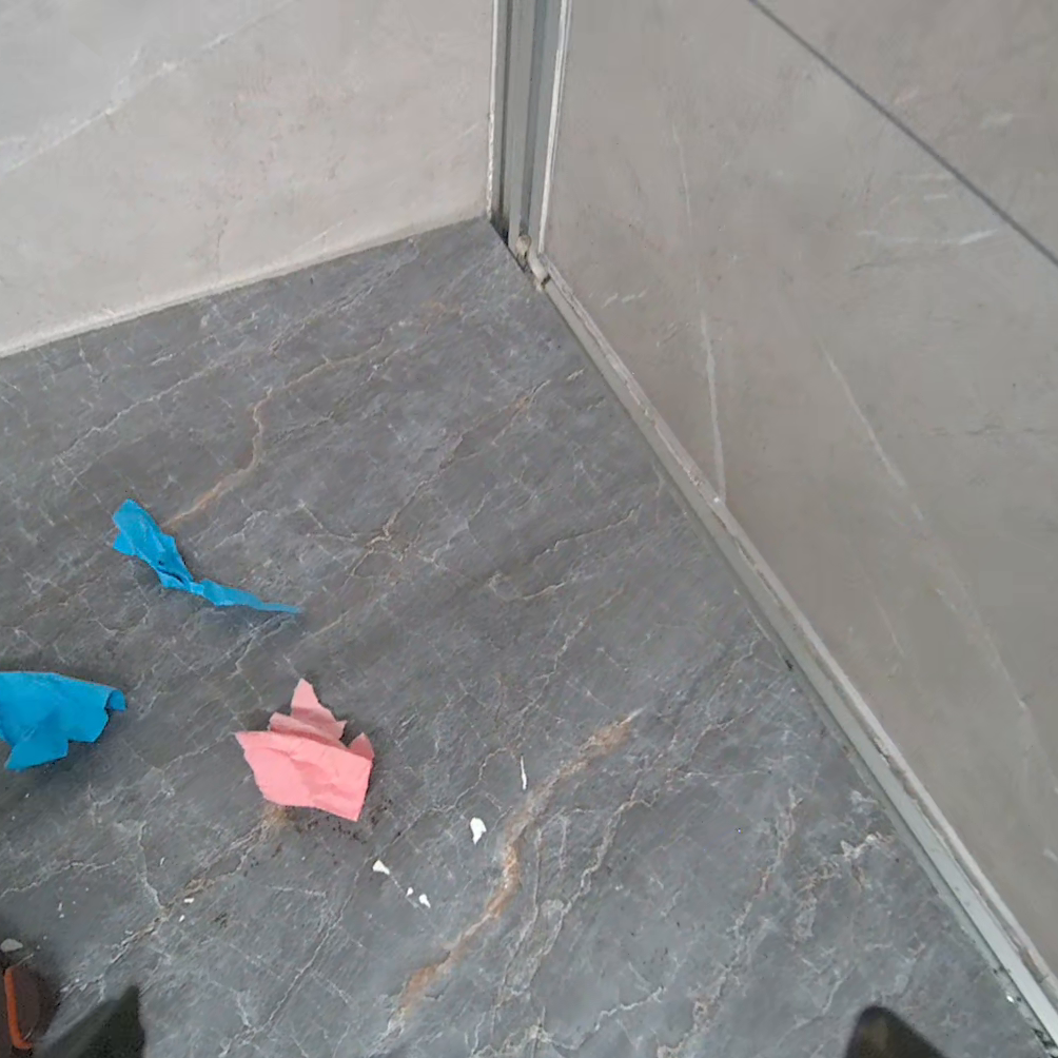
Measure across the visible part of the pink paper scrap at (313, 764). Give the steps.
Actual size ~ 6.1 cm
Edge pixels: (268, 723), (360, 808)
Apparent size = sqrt((360 - 268)**2 + (808 - 723)**2) = 125 px
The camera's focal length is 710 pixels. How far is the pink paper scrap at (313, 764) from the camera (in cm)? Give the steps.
Distance = focal length * actual size / apparent size = 710 * 6.1 / 125 = 34.6 cm
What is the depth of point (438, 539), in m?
0.402
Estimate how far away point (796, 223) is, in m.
0.345
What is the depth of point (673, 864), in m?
0.328
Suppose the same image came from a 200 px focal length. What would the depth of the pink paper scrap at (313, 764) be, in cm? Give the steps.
Distance = focal length * actual size / apparent size = 200 * 6.1 / 125 = 9.8 cm
